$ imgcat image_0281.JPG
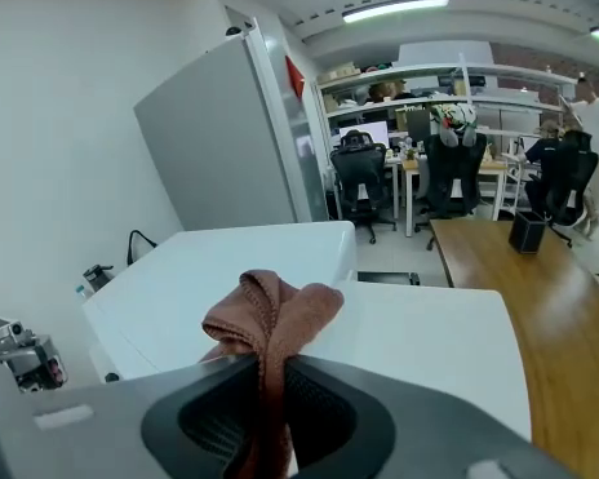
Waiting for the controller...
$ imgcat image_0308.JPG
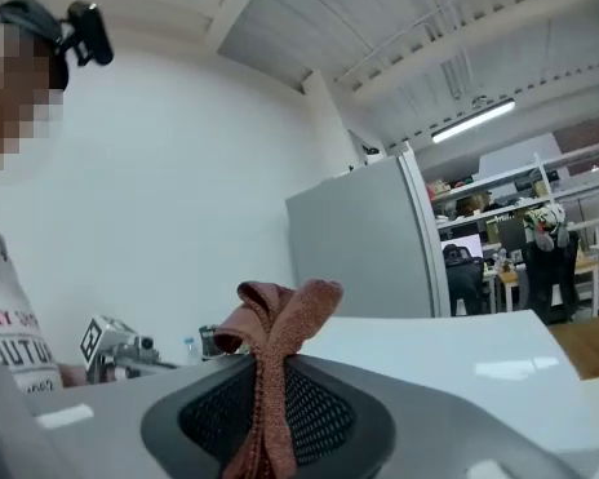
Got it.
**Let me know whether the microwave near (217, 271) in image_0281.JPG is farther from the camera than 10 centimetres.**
Yes

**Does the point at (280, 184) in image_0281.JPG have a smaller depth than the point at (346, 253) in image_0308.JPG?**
Yes

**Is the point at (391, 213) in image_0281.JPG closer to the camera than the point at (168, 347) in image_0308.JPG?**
No

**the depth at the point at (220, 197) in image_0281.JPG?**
67 centimetres

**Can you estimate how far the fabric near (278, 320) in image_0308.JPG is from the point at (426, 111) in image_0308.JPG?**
336 centimetres

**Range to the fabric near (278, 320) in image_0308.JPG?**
10 centimetres

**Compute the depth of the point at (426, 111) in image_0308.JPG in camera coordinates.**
227 centimetres

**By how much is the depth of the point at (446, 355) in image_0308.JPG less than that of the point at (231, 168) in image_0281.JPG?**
42 centimetres

